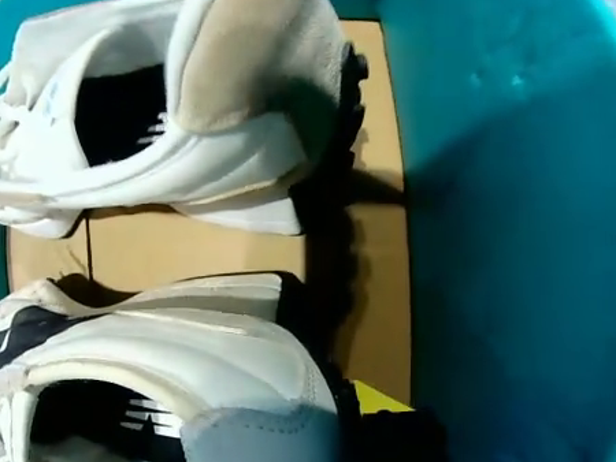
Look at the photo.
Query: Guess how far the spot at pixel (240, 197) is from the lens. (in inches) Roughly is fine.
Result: 4 inches
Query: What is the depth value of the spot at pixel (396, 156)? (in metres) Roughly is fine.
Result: 0.15 metres
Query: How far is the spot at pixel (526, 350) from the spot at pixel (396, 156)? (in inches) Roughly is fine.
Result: 5 inches
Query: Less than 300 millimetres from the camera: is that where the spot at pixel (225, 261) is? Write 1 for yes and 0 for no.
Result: 1
